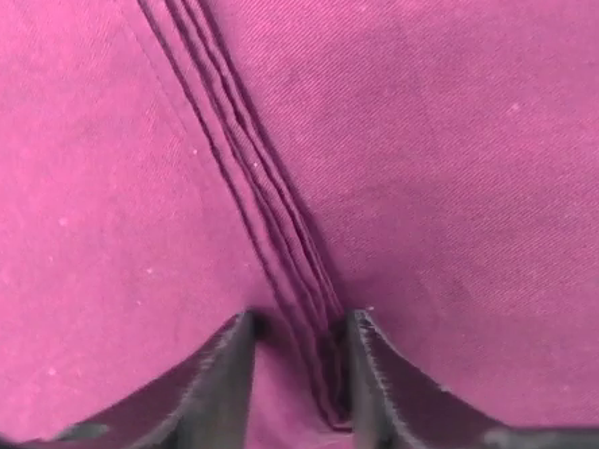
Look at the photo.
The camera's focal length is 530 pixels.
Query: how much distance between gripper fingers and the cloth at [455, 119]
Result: The distance separating the cloth at [455, 119] from the fingertips is 67 mm.
